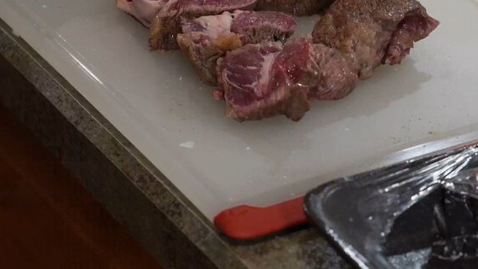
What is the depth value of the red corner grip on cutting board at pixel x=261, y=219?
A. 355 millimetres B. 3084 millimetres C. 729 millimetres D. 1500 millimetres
C
